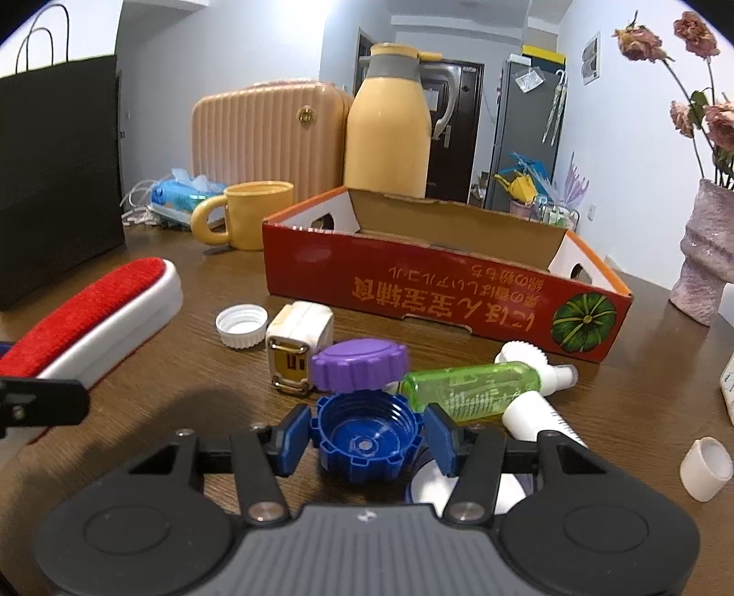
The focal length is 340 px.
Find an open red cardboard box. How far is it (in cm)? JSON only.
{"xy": [441, 284], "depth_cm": 26.4}
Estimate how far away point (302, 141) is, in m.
0.483
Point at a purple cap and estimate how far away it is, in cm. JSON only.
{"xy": [360, 365], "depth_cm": 14.9}
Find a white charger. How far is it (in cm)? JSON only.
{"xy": [298, 339], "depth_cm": 19.4}
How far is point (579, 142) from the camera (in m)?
1.732
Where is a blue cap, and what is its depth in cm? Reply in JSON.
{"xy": [367, 436], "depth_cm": 15.3}
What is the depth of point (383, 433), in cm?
15.3
